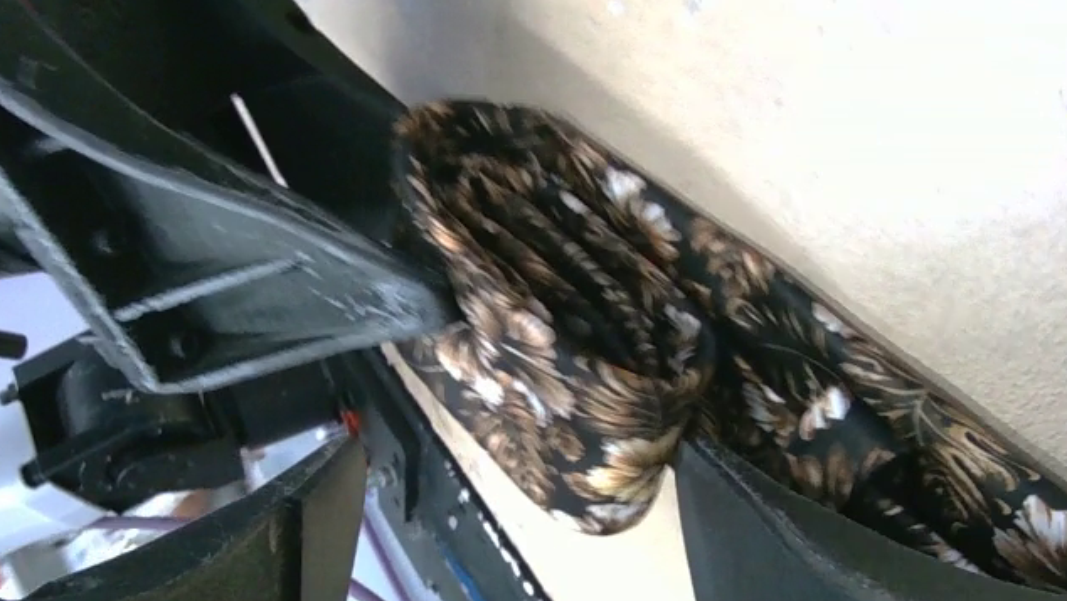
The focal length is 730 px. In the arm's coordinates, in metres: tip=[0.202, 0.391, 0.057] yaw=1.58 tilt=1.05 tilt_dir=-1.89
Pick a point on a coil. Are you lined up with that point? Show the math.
Coil: at (557, 361)
Spot straight below the gripper: (531, 442)
Offset right in the picture ~ 0.004 m
Offset up in the picture ~ 0.021 m
Picture right, in the arm's axes = (cos(yaw), sin(yaw)) = (cos(1.58), sin(1.58)) = (-0.009, 1.000)
Picture up, in the arm's axes = (-sin(yaw), cos(yaw)) = (-1.000, -0.009)
Move = offset right * picture right + offset up * picture up = 0.004 * (-0.009, 1.000) + 0.021 * (-1.000, -0.009) = (-0.021, 0.004) m
Goal = tip + move = (0.202, 0.391) + (-0.021, 0.004) = (0.181, 0.395) m
Distance to move = sqrt((-0.021)**2 + 0.004**2) = 0.021 m
Lined up (within 0.02 m)? 0.021 >= 0.02, so no
